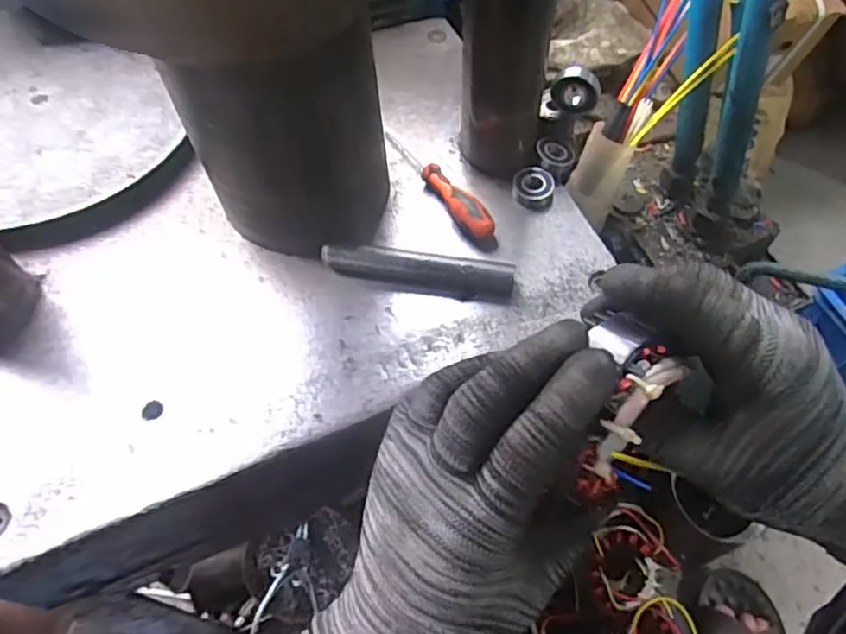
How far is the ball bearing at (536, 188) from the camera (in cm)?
53.3
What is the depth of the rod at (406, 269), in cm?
47.5
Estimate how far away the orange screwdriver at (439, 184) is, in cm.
52.4
